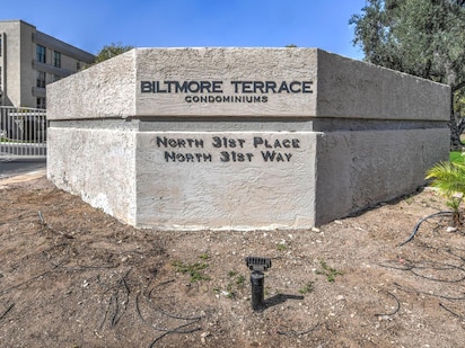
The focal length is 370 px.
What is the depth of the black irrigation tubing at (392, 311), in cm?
333.6
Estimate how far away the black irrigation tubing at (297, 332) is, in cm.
301.4
